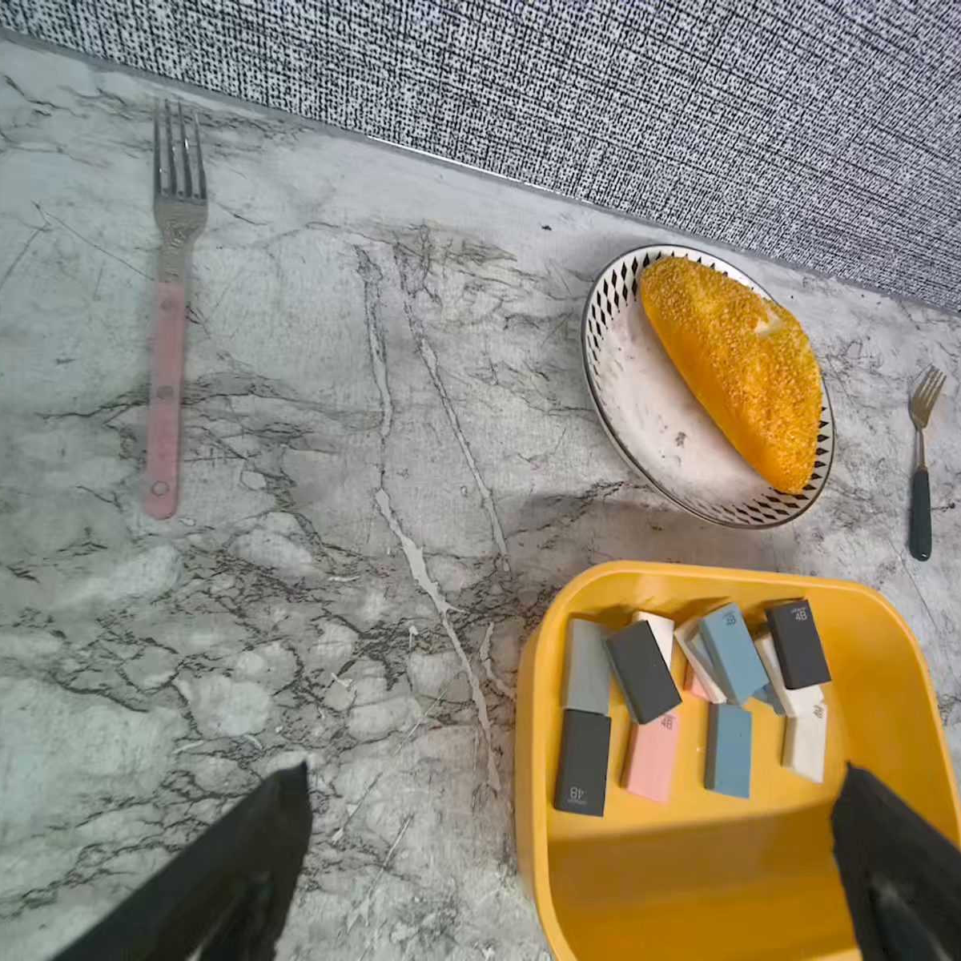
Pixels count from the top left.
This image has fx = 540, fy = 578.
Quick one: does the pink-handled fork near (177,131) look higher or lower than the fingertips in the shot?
Higher

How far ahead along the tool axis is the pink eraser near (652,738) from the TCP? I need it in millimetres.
~136 mm

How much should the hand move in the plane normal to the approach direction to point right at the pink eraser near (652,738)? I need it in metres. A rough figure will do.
Right by 0.05 m, then down by 0.15 m

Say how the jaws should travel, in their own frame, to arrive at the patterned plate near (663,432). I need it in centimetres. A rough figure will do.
Right by 7 cm, then down by 4 cm, then forward by 28 cm

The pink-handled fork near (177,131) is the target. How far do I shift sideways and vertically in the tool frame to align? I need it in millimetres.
Left by 216 mm, then up by 120 mm

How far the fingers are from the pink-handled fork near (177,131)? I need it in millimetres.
~384 mm

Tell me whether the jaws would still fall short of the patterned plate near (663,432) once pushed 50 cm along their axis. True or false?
False

